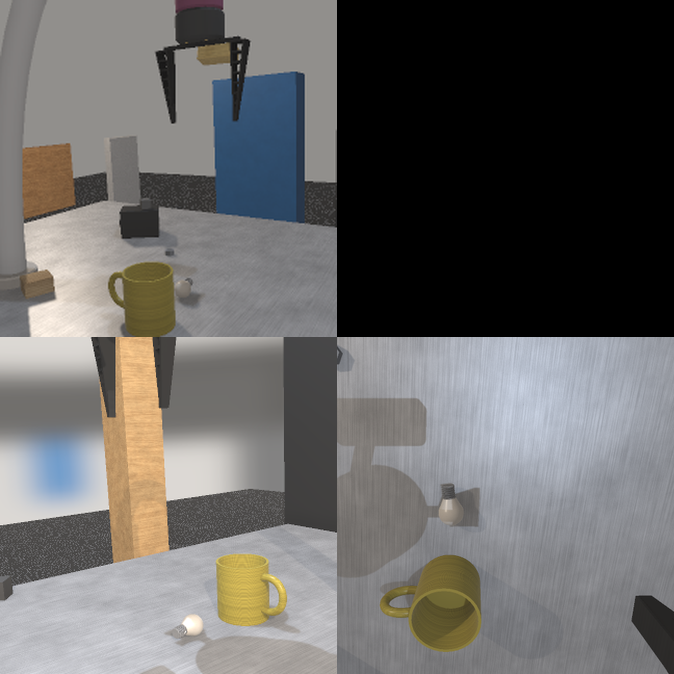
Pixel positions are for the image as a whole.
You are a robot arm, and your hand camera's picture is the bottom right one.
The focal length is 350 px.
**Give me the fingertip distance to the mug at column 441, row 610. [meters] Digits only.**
0.325

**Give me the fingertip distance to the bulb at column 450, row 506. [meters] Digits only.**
0.263

